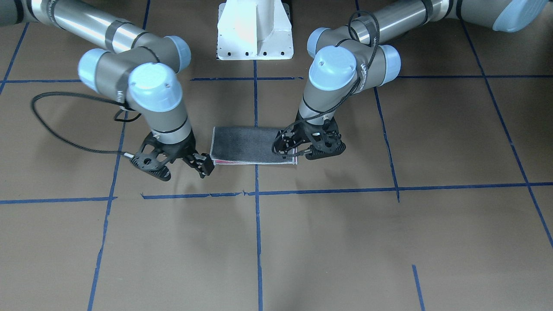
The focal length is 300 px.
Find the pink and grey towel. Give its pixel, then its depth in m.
(230, 145), 0.883 m
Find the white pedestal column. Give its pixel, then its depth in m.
(247, 30), 1.006 m
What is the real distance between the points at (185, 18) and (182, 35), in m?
0.08
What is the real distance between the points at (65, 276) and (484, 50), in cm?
148.6
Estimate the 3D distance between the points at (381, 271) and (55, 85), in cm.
112.1
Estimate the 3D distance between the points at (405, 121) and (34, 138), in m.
1.13
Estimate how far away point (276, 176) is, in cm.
85.2
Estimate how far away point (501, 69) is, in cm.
106.6
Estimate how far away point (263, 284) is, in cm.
73.8
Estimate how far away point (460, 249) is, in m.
0.79
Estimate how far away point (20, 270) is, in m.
0.73
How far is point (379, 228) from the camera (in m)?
0.81
